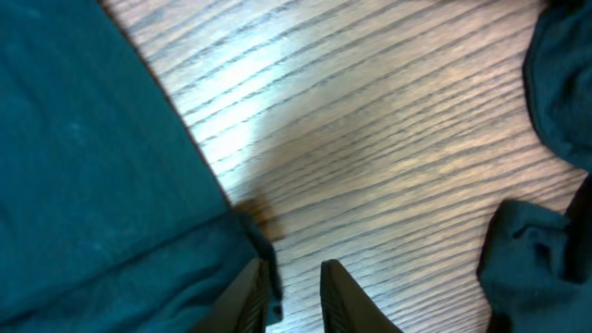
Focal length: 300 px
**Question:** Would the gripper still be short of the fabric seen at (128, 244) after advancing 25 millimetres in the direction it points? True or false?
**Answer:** true

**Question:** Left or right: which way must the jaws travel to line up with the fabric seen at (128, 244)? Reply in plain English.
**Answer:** Relative to the gripper, the fabric seen at (128, 244) is on the left.

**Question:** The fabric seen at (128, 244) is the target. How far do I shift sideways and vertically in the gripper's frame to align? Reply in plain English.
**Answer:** The sideways and vertical offset from the gripper's axis to the fabric seen at (128, 244) is 93 millimetres to the left and 39 millimetres down.

